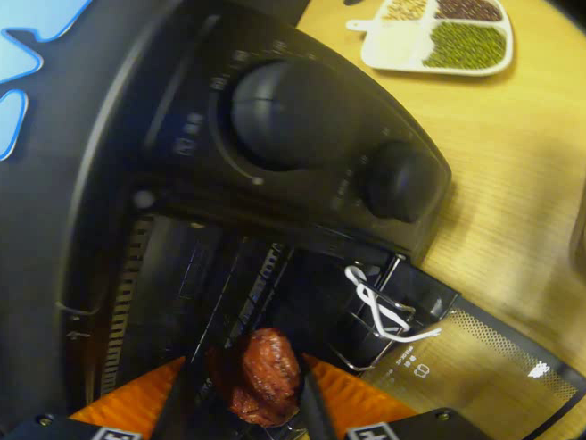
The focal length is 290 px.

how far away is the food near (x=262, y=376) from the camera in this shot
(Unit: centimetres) 11cm
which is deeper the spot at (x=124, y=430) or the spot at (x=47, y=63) The spot at (x=47, y=63)
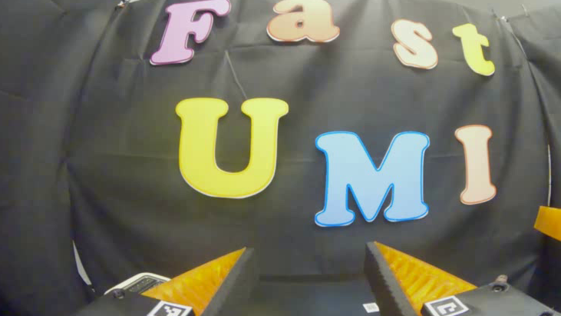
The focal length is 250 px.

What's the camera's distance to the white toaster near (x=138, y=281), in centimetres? 48cm
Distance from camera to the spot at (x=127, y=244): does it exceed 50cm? Yes
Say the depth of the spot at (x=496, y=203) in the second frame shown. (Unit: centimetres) 66cm
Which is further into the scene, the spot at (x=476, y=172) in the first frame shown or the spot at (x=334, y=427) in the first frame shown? The spot at (x=476, y=172) in the first frame shown
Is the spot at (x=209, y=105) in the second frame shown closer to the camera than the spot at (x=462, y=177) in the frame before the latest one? No
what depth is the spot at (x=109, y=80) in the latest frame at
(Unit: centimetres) 76cm
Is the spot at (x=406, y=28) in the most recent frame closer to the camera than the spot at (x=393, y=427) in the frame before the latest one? No
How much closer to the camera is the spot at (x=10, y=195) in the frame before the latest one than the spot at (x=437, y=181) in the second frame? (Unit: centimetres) 47cm
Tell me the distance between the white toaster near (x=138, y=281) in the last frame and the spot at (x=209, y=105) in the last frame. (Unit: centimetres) 62cm
